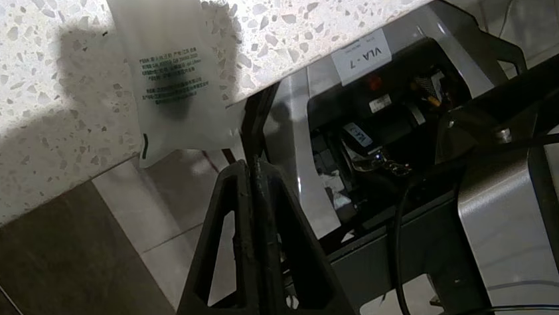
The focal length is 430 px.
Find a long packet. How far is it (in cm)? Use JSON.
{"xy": [167, 65], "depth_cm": 15.1}
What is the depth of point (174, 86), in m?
0.153
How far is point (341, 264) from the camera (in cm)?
28.7
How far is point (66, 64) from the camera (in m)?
0.164
